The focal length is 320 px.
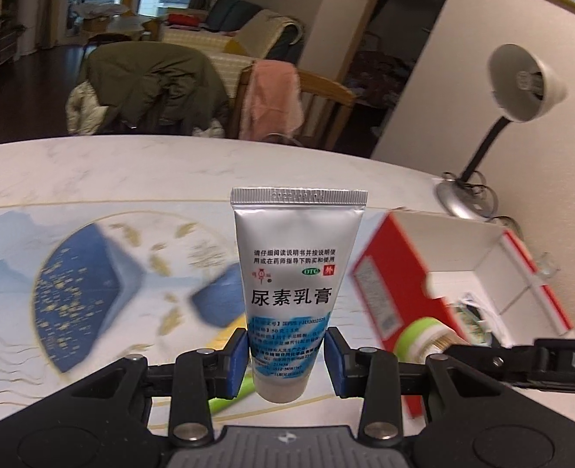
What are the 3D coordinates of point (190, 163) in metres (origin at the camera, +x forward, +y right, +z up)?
(0.511, -0.158, 0.117)

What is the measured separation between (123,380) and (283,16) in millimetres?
2316

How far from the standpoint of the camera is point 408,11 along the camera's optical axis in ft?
11.84

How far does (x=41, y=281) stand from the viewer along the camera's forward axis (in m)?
0.28

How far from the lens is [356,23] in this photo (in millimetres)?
1820

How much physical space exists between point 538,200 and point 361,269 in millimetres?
689

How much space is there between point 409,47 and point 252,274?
4.68m

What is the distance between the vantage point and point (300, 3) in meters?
1.90

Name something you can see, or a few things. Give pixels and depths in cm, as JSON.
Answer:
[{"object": "ointment tube", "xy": [296, 290], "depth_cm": 11.6}, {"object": "desk lamp", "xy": [520, 85], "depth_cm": 43.5}, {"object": "table", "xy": [160, 172], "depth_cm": 47.1}]

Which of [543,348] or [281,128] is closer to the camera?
[543,348]

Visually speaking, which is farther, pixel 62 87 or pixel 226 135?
pixel 62 87

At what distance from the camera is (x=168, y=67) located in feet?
3.33

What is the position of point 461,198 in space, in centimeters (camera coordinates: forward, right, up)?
(68.6, 40.8, 8.9)

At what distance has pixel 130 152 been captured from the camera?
489 mm

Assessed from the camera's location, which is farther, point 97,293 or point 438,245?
point 438,245

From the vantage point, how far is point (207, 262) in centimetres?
37.4

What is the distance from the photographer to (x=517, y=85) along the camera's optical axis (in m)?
0.44

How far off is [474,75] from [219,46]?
199.2 centimetres
